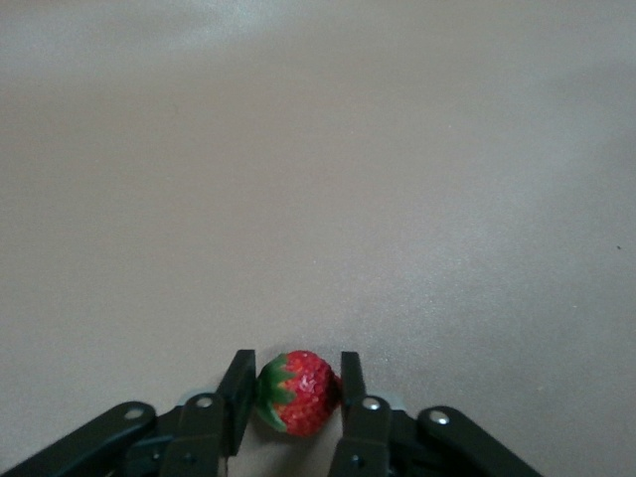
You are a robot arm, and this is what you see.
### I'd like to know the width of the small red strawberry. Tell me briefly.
Best guess: 3.1 centimeters.

